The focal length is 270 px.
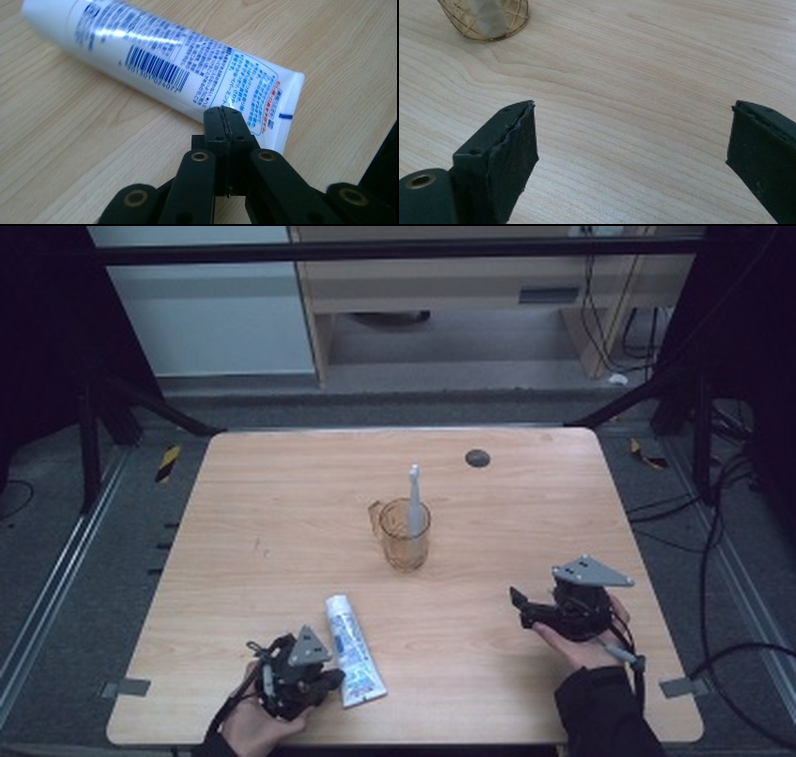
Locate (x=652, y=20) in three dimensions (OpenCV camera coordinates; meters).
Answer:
(0.053, -0.087, 0.253)

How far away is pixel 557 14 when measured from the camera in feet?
0.871

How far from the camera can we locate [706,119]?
18.7cm

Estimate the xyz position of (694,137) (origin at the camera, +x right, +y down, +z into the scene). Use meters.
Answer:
(0.064, 0.017, 0.180)

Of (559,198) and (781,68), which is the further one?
(781,68)

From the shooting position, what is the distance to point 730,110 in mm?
191

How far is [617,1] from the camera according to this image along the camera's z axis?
274mm

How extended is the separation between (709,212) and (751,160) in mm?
81

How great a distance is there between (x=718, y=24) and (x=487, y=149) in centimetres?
24.6

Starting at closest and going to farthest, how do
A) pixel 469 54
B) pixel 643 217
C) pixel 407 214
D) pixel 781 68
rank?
pixel 407 214 < pixel 643 217 < pixel 781 68 < pixel 469 54

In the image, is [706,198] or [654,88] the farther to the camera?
[654,88]

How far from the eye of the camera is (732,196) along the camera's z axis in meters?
0.156

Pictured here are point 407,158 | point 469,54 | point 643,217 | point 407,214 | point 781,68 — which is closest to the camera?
point 407,214

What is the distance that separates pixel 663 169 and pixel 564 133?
0.069 metres

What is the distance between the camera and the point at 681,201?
0.157m

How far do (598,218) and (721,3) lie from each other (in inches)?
9.42

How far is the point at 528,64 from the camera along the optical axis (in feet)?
0.741

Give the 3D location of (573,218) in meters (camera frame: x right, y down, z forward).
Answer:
(-0.013, 0.059, 0.154)

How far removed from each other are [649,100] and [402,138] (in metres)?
0.173

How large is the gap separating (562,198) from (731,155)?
10.0 cm

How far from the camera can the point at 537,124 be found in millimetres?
192

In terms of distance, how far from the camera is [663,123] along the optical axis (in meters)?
0.187
